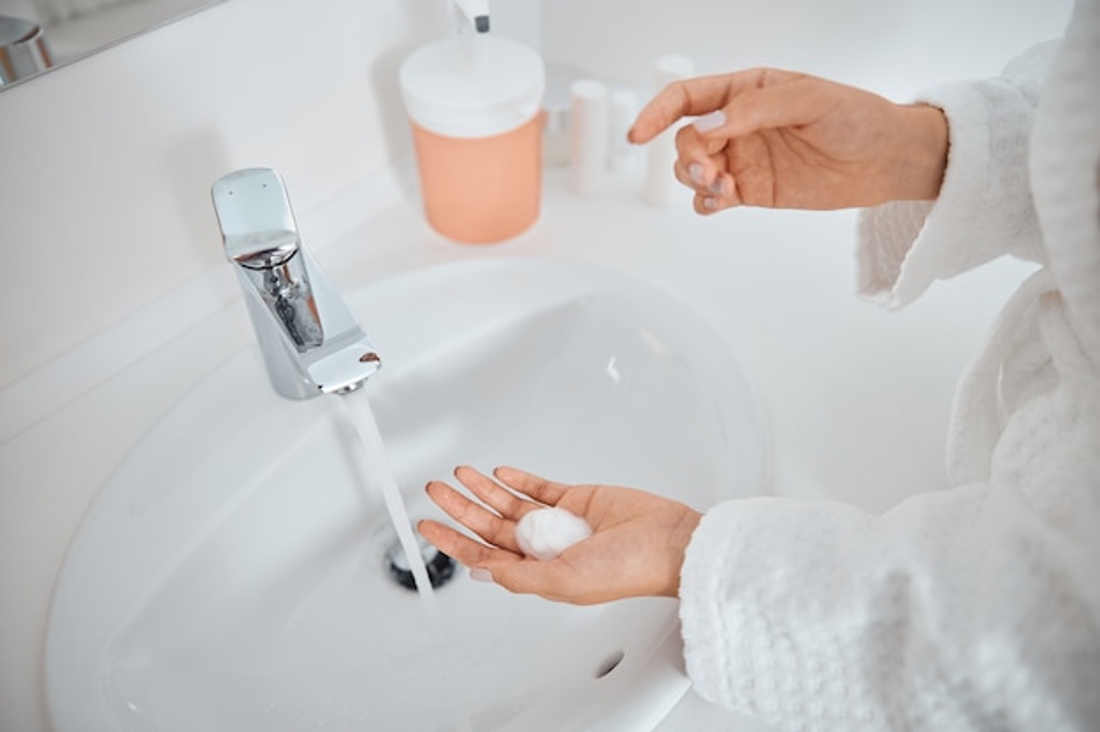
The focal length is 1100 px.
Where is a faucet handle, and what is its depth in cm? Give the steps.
Pixel: (255, 218)
Edges: (238, 171), (273, 267)
Size in the image = √((273 - 238)² + (267 - 171)²) = 102 px
True size ≈ 5.4 cm
Distance = focal length × true size / size in the image = 1100 × 5.4 / 102 = 58.2 cm
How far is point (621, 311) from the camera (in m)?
0.741
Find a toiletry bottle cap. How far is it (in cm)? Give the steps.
Pixel: (473, 86)
Edges: (401, 90), (543, 81)
Size in the image = √((543 - 401)² + (90 - 81)²) = 142 px
True size ≈ 9.3 cm
Distance = focal length × true size / size in the image = 1100 × 9.3 / 142 = 72.0 cm
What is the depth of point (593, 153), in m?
0.825
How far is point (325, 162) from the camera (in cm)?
77.5
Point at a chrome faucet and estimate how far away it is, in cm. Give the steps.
Pixel: (289, 292)
Edges: (231, 172), (338, 392)
Size in the image = √((338 - 231)² + (392 - 172)²) = 245 px
True size ≈ 12.8 cm
Distance = focal length × true size / size in the image = 1100 × 12.8 / 245 = 57.5 cm
